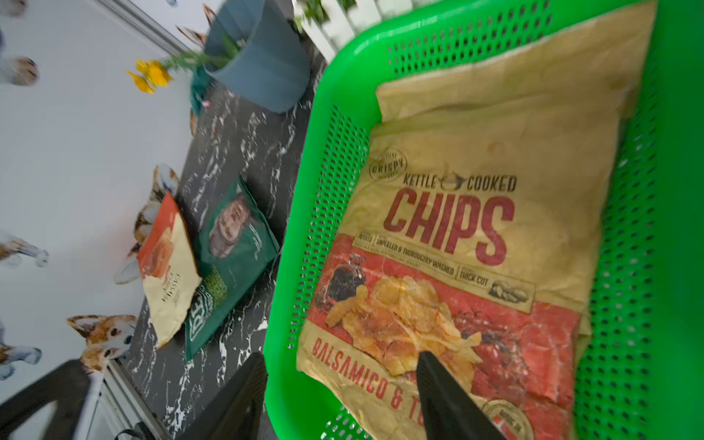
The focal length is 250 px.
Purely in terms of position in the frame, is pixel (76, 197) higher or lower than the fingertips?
In the frame, pixel (76, 197) appears higher than the fingertips.
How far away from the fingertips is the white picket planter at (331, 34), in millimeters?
Around 361 mm, I'd say.
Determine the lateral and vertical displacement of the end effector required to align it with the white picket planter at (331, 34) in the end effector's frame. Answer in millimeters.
To line the gripper up with the white picket planter at (331, 34) in its own frame, it should move 17 mm left and 150 mm up.
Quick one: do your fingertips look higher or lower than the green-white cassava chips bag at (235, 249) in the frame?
The fingertips are lower in the frame.
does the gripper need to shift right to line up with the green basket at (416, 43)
yep
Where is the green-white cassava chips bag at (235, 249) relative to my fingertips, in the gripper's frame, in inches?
The gripper should go 7.1 in left, 5.3 in down and 11.3 in forward.
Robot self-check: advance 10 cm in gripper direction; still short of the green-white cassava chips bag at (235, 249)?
yep
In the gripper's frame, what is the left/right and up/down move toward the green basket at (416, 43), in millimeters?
To center the green basket at (416, 43) on the tool axis, the gripper moves 71 mm right and 127 mm up.
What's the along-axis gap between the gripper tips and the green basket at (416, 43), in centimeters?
22.5 cm from the fingertips.
